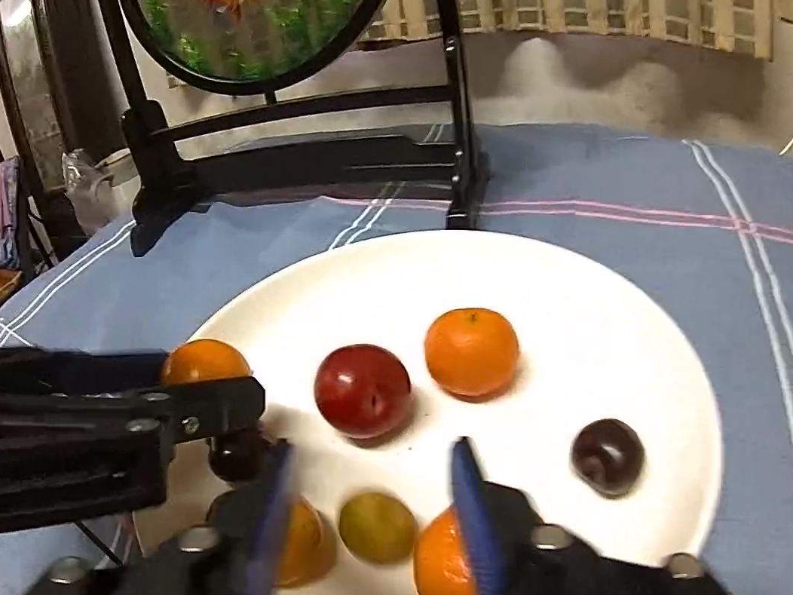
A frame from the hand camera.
Operator: If the mandarin at pixel (472, 352) should be pushed away from the dark fruit at pixel (607, 456), do the fingers go on its left or right side in the camera image?
Robot: right
Operator: In a mirror-image copy of the picture, is the yellow-green fruit at pixel (378, 528) farther left than the dark fruit at pixel (607, 456)?
Robot: no
Operator: Suppose a camera move to centre the white oval plate at pixel (670, 339) is too large. Which side of centre will the white oval plate at pixel (670, 339) end up on, right or left?
Robot: left
